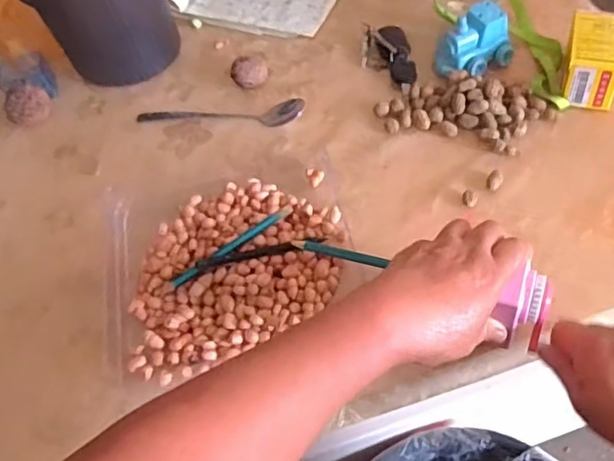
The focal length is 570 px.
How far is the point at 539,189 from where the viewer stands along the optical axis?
49.5 centimetres

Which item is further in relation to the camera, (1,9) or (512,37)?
(1,9)

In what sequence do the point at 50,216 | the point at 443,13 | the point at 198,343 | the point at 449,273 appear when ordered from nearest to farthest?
the point at 449,273 → the point at 198,343 → the point at 50,216 → the point at 443,13

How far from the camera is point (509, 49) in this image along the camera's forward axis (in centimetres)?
60.4

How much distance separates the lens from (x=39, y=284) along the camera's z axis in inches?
20.95

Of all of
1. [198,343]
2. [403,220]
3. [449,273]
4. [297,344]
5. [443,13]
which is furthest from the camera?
[443,13]

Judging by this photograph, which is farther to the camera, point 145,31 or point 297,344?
point 145,31

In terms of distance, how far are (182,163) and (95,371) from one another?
22.1cm

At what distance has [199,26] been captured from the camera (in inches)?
29.09

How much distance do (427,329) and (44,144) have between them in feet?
1.577

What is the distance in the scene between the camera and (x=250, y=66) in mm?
634

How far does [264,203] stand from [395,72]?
22.1cm

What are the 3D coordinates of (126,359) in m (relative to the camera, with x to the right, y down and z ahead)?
(-0.132, 0.099, 0.460)

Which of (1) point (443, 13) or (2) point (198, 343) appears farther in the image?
(1) point (443, 13)

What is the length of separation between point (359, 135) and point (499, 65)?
0.591 ft

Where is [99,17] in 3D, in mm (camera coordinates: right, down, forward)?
(-196, -207, 632)

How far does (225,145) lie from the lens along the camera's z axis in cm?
60.6

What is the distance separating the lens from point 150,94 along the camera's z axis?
671 mm

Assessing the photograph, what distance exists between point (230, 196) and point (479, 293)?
10.72 inches

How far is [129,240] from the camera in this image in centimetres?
53.9

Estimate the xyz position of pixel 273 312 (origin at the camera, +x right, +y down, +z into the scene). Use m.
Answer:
(-0.024, 0.065, 0.459)

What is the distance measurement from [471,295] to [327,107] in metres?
0.331

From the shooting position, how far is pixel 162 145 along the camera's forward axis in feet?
2.033
